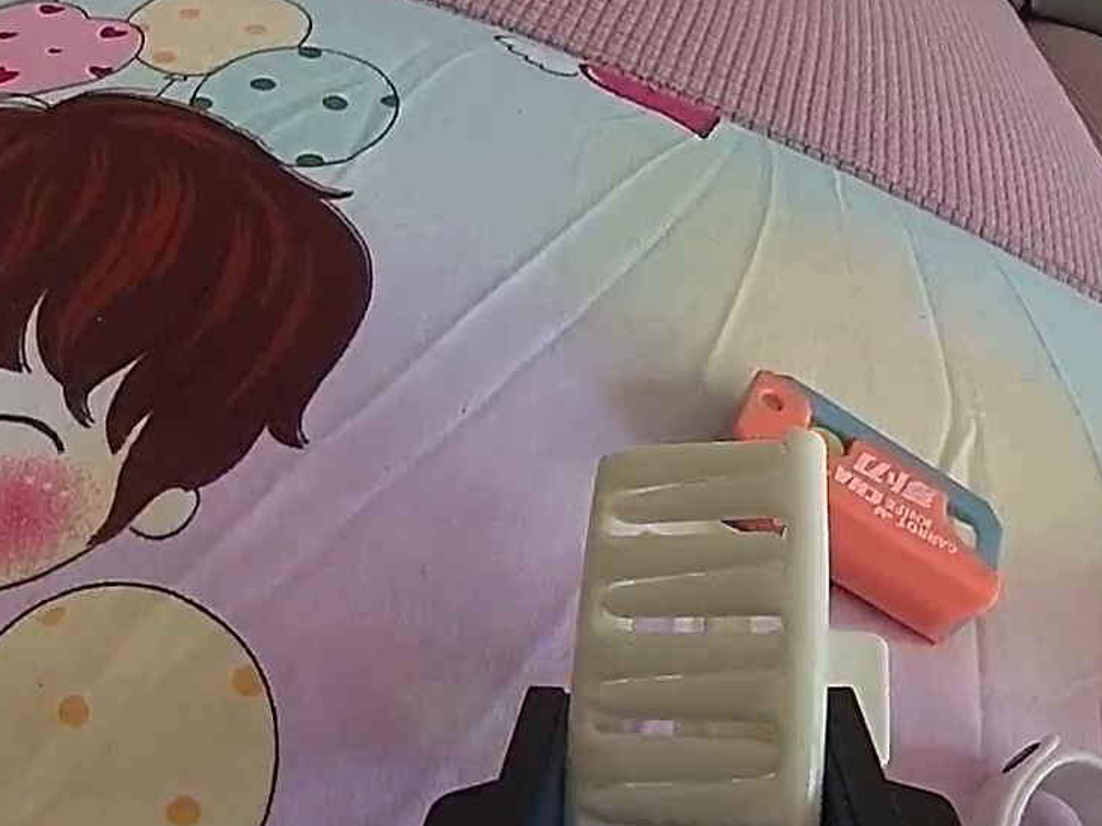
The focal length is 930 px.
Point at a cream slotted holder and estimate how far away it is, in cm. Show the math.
Position in the image: (700, 648)
Edges: (576, 629), (829, 635)
Size in the image = √((829 - 576)² + (635 - 629)²) = 253 px
Real size ≈ 3.0 cm
Distance from the camera = focal length × real size / size in the image = 930 × 3.0 / 253 = 11.0 cm
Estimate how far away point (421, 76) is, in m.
0.251
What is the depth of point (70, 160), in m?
0.177
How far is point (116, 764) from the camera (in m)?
0.123
